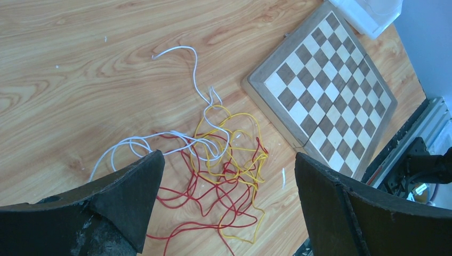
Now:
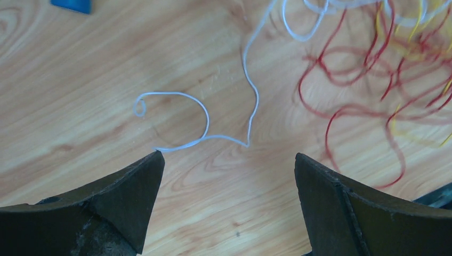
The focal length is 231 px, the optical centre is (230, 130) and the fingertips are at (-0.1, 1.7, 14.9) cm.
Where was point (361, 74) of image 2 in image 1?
[189, 197]
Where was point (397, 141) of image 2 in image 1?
[231, 243]
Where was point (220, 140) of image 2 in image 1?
out of view
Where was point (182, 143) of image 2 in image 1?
out of view
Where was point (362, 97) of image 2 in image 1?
[194, 214]
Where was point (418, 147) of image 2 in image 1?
[247, 246]
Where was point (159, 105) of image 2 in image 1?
out of view
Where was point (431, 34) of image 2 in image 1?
[229, 162]
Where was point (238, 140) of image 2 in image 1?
out of view
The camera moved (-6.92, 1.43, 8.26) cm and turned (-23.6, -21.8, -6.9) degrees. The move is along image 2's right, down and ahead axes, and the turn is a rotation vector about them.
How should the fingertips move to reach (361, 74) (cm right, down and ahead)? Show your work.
Match in image 1: (189, 197)
Lens distortion: small
Corrected for the turn = (189, 197) rotated by (23.6, 21.8, 6.9) degrees = (277, 99)
Parallax in x = 277 − 361 = -84 px
Pixels from centre = 277 − 230 = 47 px
Depth = (focal length × move right − pixels from centre × move ahead) ÷ parallax = (231 × (-6.92) − 47 × 8.26) ÷ (-84) = (-1598.52 − 388.22) ÷ (-84) = -1986.74 ÷ (-84) = 23.7 cm
Right of the camera ≈ 13.6 cm
Down from the camera ≈ -5.7 cm
From the fingertips = (right, down, depth) − fingertips = (13.6, -5.7, 23.7) − (-0.1, 1.7, 14.9) = (13.7, -7.4, 8.8) cm
Would the fingertips close on that exact spot? no
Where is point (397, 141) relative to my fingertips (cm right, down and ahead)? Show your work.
Match in image 1: (231, 243)
Lens distortion: small
Corrected for the turn = (231, 243) rotated by (23.6, 21.8, 6.9) degrees = (312, 147)
Parallax in x = 312 − 397 = -85 px
Pixels from centre = 312 − 230 = 82 px
Depth = (focal length × move right − pixels from centre × move ahead) ÷ parallax = (231 × (-6.92) − 82 × 8.26) ÷ (-85) = (-1598.52 − 677.32) ÷ (-85) = -2275.84 ÷ (-85) = 26.8 cm
Right of the camera ≈ 19.7 cm
Down from the camera ≈ 1.3 cm
From the fingertips = (right, down, depth) − fingertips = (19.7, 1.3, 26.8) − (-0.1, 1.7, 14.9) = (19.8, -0.4, 11.9) cm
Would the fingertips close on that exact spot? no
